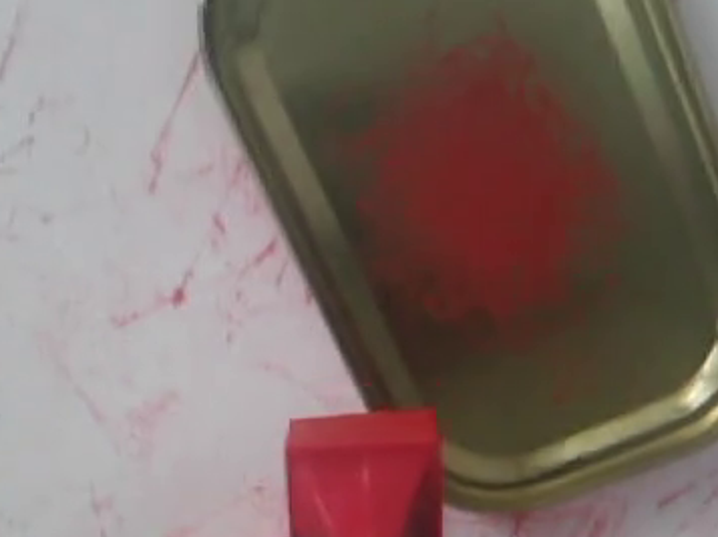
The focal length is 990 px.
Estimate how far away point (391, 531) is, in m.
0.11
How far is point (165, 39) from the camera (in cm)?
19.6
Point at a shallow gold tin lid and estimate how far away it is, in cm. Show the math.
Position in the image: (485, 149)
Edge pixels: (303, 264), (709, 121)
Apparent span = sqrt((709 - 303)^2 + (264 - 121)^2) = 430 px
Physical span ≈ 8.5 cm
Distance from the camera = focal length * physical span / apparent span = 990 * 8.5 / 430 = 19.6 cm
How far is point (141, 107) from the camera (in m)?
0.20
